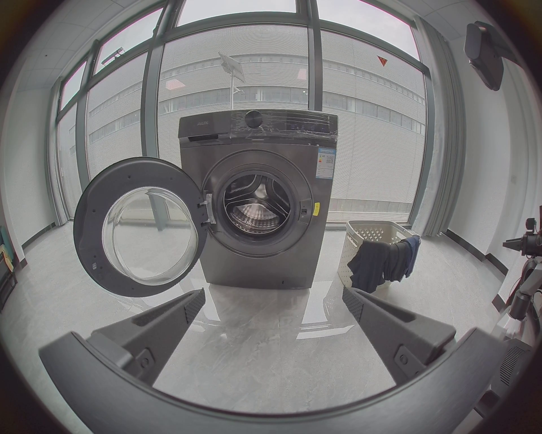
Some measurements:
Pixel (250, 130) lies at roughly 44.6 cm from the camera.
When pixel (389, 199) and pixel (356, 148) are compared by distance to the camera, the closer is pixel (356, 148).
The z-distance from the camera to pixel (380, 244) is 54.7 cm.
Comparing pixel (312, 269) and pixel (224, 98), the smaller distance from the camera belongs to pixel (312, 269).
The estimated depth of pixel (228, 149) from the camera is 47.9 cm.
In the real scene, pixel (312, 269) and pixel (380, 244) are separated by 33.7 cm, point to point.
